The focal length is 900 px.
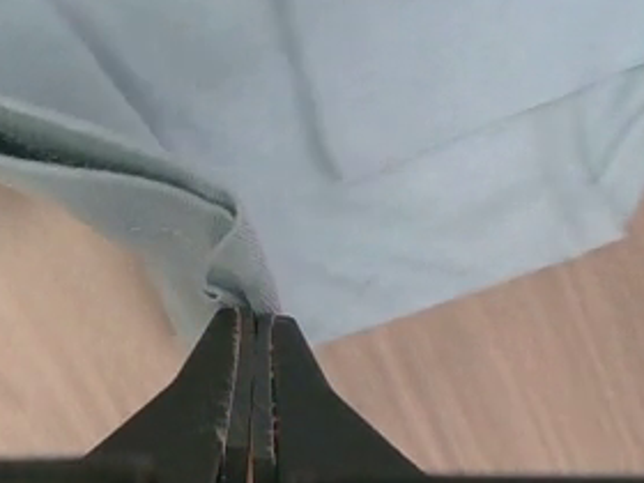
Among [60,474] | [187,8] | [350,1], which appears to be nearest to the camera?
[60,474]

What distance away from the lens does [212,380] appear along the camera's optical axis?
0.108 m

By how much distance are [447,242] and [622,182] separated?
0.302ft

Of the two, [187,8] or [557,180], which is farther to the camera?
[557,180]

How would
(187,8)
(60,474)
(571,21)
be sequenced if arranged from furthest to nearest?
(571,21)
(187,8)
(60,474)

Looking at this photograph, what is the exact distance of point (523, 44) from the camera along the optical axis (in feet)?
1.233

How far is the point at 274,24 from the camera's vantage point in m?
0.330

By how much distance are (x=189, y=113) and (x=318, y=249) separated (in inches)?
2.93

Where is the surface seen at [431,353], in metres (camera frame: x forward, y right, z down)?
(0.383, 0.045, 0.047)

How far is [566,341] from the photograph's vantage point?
411mm

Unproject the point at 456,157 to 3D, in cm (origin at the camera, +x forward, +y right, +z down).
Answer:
(37.1, 5.4, -3.4)

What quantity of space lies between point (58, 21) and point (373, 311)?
0.541 feet

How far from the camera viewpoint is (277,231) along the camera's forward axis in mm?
344

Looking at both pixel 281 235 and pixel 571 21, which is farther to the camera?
pixel 571 21

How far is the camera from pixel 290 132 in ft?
1.114

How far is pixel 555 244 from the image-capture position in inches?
15.73

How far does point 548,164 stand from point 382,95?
3.38 inches

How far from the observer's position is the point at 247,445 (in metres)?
0.089

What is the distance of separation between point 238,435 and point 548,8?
1.070ft

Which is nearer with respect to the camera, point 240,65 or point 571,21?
point 240,65

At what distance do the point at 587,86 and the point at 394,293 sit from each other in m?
0.125

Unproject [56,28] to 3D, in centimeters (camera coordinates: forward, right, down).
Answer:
(29.7, -9.0, -7.2)

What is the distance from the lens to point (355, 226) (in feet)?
1.171
